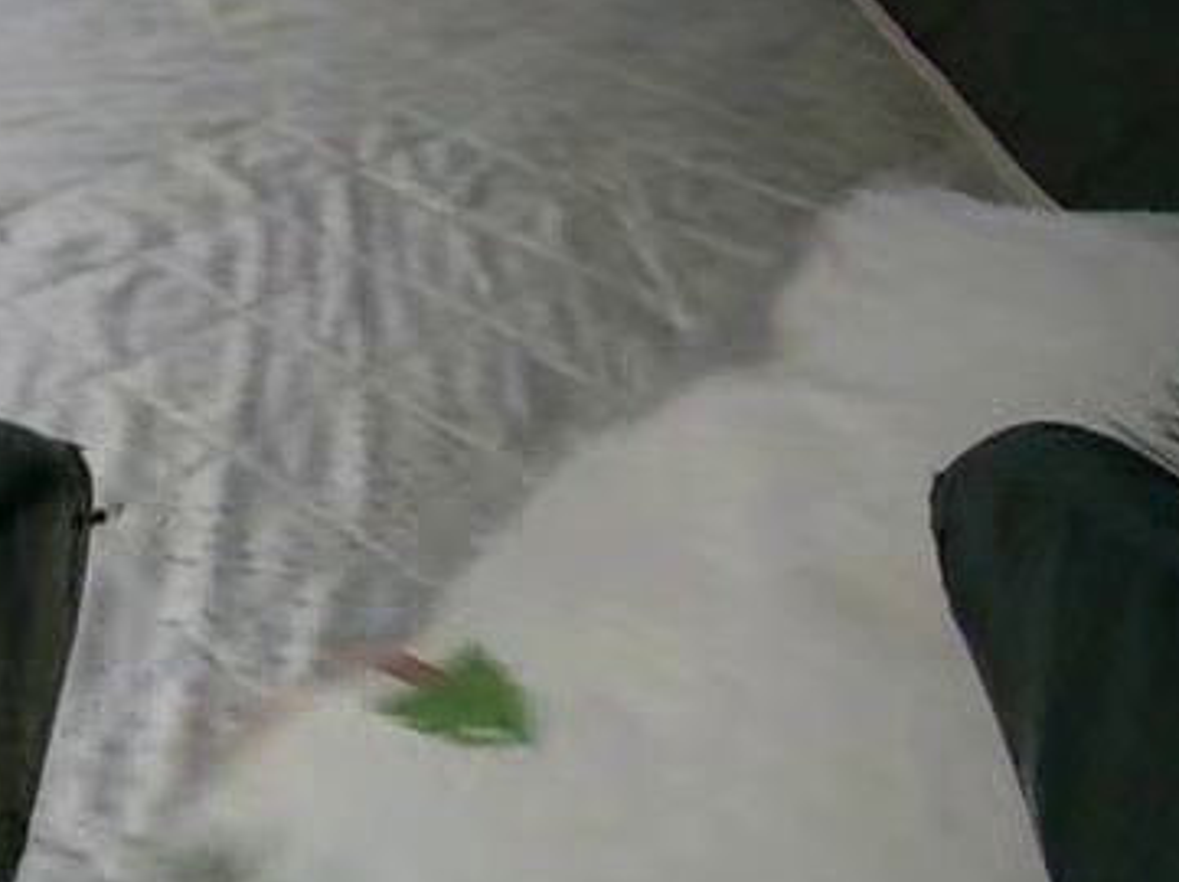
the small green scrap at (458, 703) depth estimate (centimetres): 40
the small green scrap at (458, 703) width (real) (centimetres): 4
